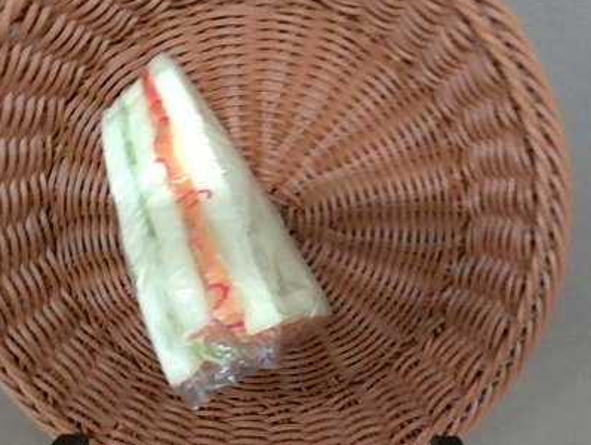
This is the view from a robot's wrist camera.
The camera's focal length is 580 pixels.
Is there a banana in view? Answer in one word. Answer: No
depth from camera for point (305, 442)
Report lengths in cm. A rough figure will do. Tell me briefly. Answer: 30 cm, roughly.
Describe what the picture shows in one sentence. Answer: A sandwich in clear plastic wrap lies in a round, reddish-brown woven basket on a grey surface.
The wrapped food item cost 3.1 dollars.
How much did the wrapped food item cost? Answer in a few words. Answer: 3.1 dollars
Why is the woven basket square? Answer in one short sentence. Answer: The basket is actually round, not square.
